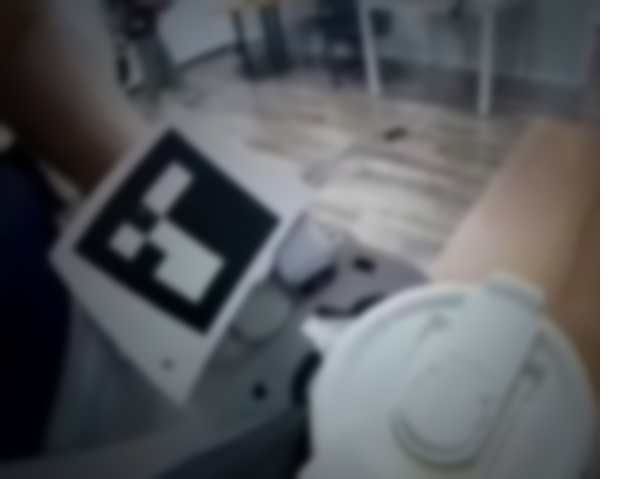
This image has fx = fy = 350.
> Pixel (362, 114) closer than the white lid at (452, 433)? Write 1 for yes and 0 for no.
0
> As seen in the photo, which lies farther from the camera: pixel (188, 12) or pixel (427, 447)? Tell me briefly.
Pixel (188, 12) is more distant.
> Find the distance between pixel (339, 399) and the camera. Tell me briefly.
I'd say 0.09m.
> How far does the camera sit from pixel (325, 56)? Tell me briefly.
3.63m.
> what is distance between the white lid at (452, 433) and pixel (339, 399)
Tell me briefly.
Estimated: 0.03m.
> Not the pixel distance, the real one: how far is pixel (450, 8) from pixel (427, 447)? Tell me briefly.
That's roughly 2.19m.
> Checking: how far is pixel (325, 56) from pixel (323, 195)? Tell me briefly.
roughly 2.51m
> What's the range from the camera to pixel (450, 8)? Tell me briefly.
I'd say 1.63m.
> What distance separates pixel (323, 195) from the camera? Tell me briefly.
Estimated at 1.82m.
